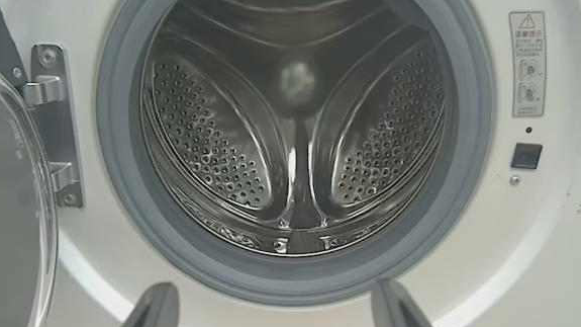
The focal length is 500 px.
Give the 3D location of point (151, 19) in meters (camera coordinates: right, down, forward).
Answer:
(-0.104, -0.106, 0.384)

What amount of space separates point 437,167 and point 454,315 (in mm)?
138

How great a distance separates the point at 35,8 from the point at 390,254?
1.145ft

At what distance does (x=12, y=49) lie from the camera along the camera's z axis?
0.345 m

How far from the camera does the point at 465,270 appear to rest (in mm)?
433

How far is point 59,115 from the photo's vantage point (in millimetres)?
400

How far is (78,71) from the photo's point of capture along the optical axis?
396mm

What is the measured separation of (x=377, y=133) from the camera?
0.746 meters

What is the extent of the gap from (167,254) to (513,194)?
0.305 meters

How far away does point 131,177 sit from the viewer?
0.423m

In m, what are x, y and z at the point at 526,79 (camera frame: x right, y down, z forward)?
(0.181, -0.063, 0.395)

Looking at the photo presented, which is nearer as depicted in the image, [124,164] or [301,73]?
[124,164]

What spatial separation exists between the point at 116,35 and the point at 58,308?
253 millimetres

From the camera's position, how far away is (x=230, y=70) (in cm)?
70.6

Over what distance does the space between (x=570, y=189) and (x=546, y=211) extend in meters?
0.024

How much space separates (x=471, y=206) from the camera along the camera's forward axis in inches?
16.71

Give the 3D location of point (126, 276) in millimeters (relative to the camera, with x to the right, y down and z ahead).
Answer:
(-153, 106, 446)

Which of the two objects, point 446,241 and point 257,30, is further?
point 257,30

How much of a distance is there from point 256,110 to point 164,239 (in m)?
0.328

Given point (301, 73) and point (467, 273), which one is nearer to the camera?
point (467, 273)

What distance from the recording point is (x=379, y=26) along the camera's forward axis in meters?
0.677
